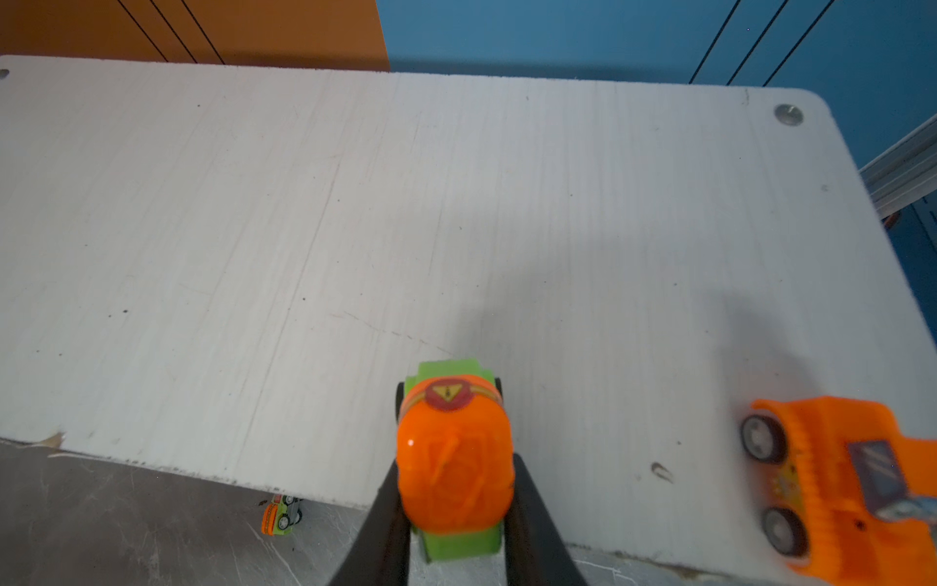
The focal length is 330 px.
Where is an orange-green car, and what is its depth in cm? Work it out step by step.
Pixel: (454, 457)
Endpoints: (397, 464), (513, 455)
Span in pixels = √((513 - 397)² + (464 - 455)²) = 116 px
Physical span ≈ 2.4 cm
Depth = focal length · physical span / span in pixels = 330 · 2.4 / 116 = 6.8 cm
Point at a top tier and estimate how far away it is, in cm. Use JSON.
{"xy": [355, 228], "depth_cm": 14.8}
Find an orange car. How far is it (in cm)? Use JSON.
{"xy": [836, 471], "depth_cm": 8.5}
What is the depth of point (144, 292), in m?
0.141
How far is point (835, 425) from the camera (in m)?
0.087
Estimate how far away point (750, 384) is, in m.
0.113
